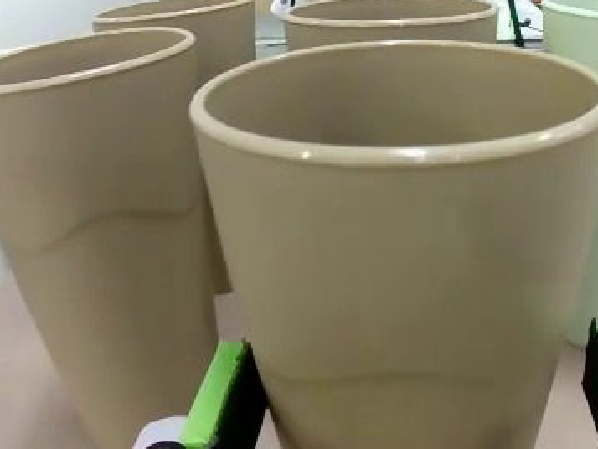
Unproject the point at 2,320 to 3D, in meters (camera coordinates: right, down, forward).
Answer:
(-0.182, 0.062, 0.341)

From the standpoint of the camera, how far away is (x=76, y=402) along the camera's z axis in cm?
23.6

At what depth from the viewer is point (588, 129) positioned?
85mm

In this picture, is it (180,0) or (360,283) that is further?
(180,0)

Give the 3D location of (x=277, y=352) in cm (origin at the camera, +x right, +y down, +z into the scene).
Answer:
(-0.4, 2.4, 11.0)

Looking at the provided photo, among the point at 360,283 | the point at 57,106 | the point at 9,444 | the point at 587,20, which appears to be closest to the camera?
the point at 360,283

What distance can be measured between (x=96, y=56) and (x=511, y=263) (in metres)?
0.20

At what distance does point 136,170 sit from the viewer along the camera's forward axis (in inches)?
7.15

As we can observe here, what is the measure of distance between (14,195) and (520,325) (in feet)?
0.49

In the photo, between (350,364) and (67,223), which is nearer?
(350,364)

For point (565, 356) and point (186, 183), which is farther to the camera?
point (565, 356)

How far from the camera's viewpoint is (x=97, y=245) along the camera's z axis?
0.19m

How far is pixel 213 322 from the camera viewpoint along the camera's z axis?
24.2 cm

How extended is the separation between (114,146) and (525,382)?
0.421ft

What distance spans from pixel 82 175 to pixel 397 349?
11.6 centimetres

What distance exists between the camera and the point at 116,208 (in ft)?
0.60

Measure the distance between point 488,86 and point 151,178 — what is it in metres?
0.11

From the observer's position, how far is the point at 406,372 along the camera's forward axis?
10.0cm

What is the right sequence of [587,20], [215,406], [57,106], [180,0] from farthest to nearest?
[180,0], [587,20], [57,106], [215,406]

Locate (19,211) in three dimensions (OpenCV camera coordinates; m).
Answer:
(-0.088, -0.002, 0.178)

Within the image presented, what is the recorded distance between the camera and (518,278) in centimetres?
9.1

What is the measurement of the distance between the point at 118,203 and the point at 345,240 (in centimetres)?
11.3

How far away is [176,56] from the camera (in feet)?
0.59
